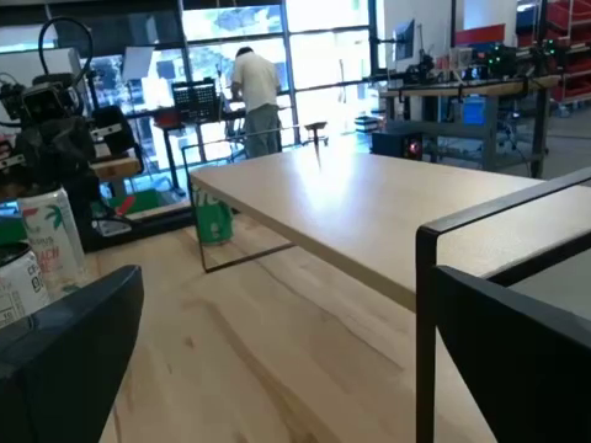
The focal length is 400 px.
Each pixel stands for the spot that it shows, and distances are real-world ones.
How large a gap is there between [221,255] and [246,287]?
10.8 cm

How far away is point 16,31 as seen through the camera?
3081mm

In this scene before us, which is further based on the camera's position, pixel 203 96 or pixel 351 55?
pixel 351 55

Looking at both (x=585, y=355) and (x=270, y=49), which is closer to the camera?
(x=585, y=355)

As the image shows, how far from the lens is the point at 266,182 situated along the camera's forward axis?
0.379m

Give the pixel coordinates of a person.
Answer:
(259, 85)

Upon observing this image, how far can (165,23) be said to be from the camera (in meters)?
3.717

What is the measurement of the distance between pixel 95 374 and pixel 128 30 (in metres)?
4.265

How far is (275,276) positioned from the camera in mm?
504

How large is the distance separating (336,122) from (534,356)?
467.7 cm

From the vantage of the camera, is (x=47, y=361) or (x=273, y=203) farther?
(x=273, y=203)

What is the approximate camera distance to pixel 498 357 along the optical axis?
0.283 ft

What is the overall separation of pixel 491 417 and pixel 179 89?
375.9 centimetres

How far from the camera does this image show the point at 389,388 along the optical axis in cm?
32.4

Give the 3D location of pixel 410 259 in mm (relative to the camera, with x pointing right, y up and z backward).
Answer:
(60, -20, -219)

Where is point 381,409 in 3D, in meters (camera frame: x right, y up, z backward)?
(0.063, -0.140, -0.305)

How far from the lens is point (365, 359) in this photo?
0.356 m

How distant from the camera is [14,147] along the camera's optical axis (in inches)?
19.23
